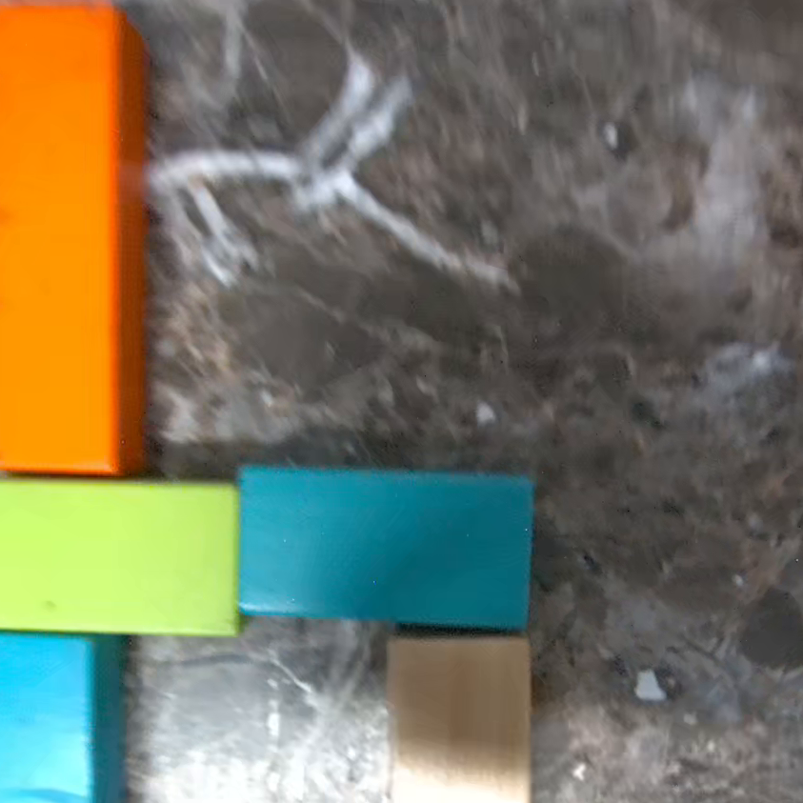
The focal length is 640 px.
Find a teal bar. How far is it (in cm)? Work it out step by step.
Position in the image: (381, 544)
Edges: (239, 540), (530, 554)
Apparent span = sqrt((530 - 239)^2 + (554 - 540)^2) = 291 px
Real span: about 6.0 cm
Depth = focal length * real span / apparent span = 640 * 6.0 / 291 = 13.2 cm
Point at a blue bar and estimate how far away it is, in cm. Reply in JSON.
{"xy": [37, 792], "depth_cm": 13.9}
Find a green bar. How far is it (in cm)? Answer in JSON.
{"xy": [96, 557], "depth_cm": 13.5}
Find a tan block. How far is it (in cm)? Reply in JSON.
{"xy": [455, 792], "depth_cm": 13.6}
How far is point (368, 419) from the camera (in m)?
0.146
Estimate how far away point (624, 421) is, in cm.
14.3
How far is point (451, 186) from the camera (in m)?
0.142
